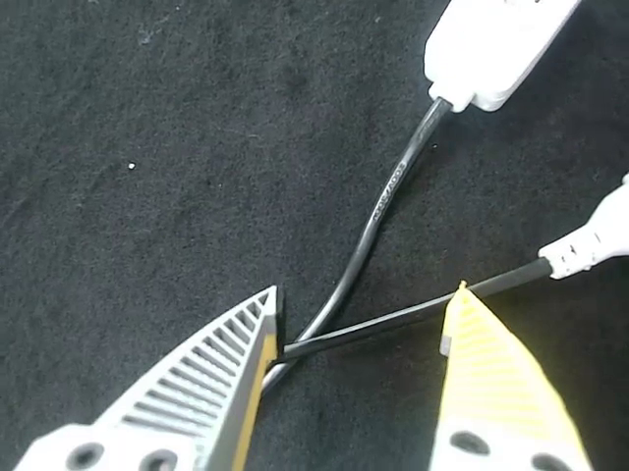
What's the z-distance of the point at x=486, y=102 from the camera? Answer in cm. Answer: 13.5 centimetres.
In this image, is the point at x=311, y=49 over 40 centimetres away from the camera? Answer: No.
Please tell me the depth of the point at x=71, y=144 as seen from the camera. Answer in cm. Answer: 17.3 centimetres.
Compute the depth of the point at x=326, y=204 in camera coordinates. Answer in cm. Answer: 14.9 centimetres.
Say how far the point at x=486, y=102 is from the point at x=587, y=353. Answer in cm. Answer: 7.8 centimetres.
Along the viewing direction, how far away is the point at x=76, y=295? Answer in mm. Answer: 163 millimetres.
